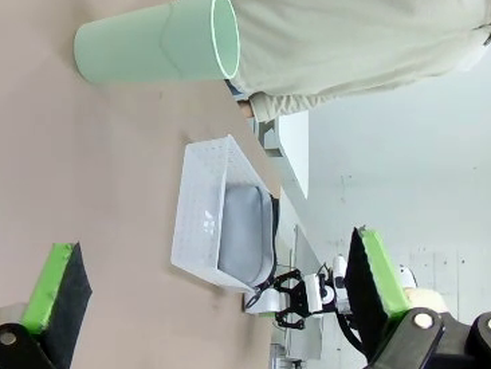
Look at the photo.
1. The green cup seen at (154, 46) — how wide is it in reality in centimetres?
I'd estimate 7.5 cm.
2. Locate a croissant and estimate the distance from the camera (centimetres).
I can't tell, because I don't see any croissant.
